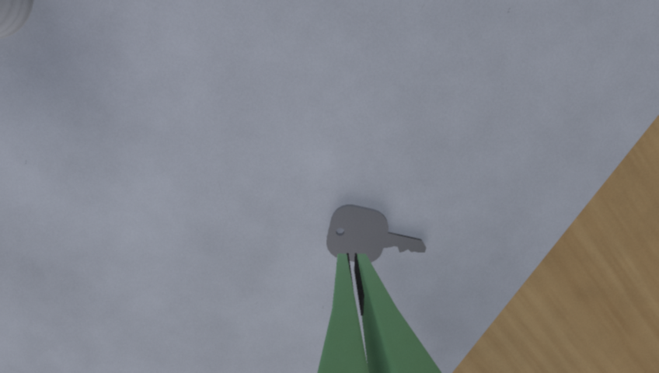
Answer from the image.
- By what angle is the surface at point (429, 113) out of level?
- 0°.
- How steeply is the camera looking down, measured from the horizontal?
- 74°.
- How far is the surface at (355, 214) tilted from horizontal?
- 0°.
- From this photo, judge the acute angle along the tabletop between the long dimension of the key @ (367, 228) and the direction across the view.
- 13°.
